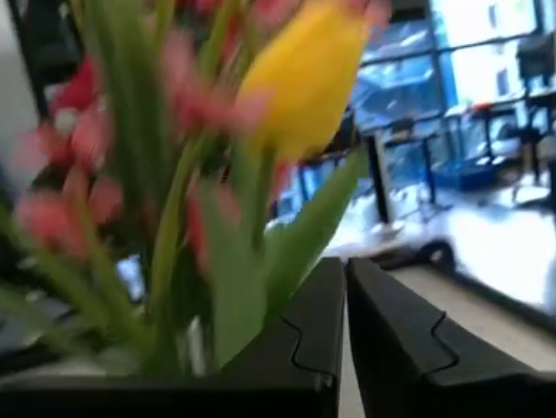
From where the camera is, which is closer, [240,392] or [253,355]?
[240,392]

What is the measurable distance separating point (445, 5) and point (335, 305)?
491.0 centimetres

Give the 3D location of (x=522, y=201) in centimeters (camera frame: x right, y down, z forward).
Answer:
(227.4, -7.3, 412.1)

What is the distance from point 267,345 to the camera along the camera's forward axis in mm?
65

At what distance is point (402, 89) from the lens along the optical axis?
4.515 meters

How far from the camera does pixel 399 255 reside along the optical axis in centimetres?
84.6

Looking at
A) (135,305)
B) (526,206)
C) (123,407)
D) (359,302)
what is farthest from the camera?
(526,206)

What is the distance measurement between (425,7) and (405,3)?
0.647 feet

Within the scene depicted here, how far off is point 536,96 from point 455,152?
0.970 meters

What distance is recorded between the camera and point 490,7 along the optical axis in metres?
4.198

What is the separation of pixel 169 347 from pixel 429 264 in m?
0.709

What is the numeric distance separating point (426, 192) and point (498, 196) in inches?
28.08

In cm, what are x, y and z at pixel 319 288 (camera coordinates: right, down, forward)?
(0.8, 1.5, 8.5)

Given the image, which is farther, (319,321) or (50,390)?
(319,321)

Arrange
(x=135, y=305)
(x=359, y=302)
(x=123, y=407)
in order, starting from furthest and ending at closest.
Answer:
(x=135, y=305) > (x=359, y=302) > (x=123, y=407)

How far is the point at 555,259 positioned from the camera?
111.20 inches

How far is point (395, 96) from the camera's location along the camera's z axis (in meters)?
4.537

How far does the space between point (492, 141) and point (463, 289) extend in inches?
176.93

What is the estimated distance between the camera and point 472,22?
426.4 centimetres

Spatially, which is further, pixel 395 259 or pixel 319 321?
pixel 395 259

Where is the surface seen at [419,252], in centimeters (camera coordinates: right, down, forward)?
(25.9, 8.0, 82.7)

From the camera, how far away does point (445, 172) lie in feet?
15.642

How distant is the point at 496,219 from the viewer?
3849mm
